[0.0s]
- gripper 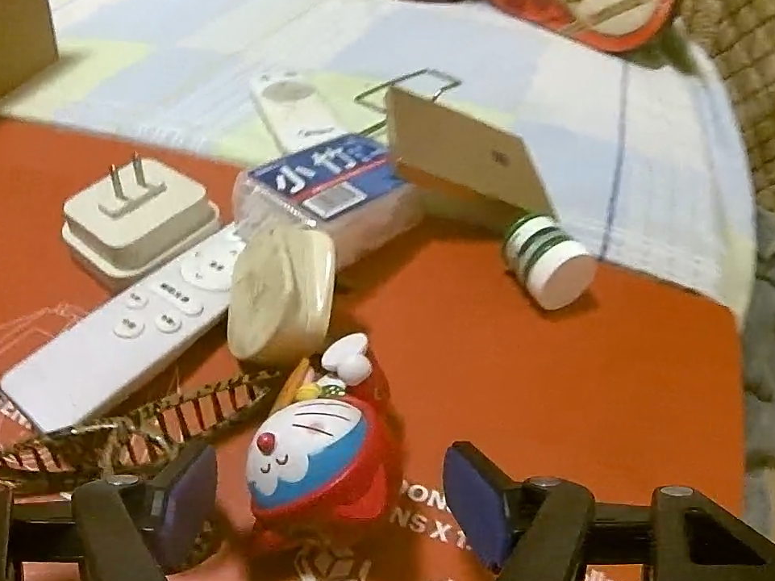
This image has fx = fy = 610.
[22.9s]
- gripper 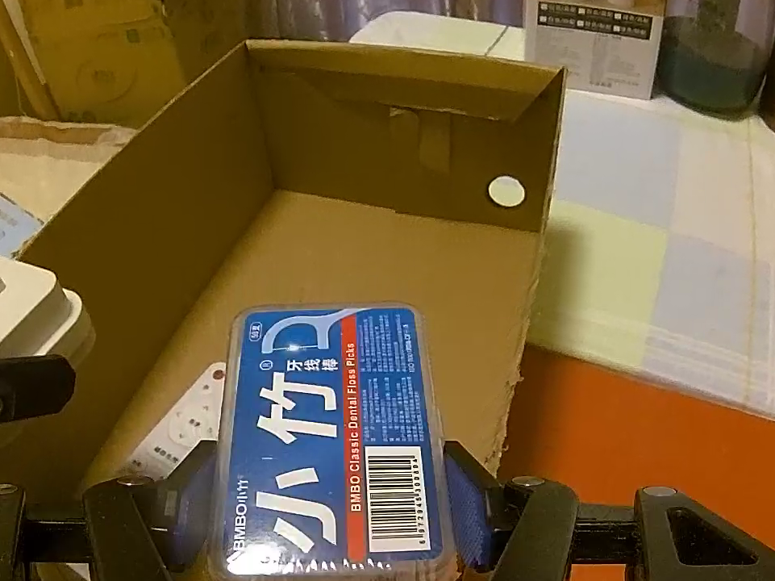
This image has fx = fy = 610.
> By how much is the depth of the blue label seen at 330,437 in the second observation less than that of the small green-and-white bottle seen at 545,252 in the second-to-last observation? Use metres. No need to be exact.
0.11 m
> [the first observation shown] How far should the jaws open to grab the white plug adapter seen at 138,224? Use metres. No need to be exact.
approximately 0.07 m
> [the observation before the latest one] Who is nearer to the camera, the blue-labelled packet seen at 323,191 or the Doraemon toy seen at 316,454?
the Doraemon toy
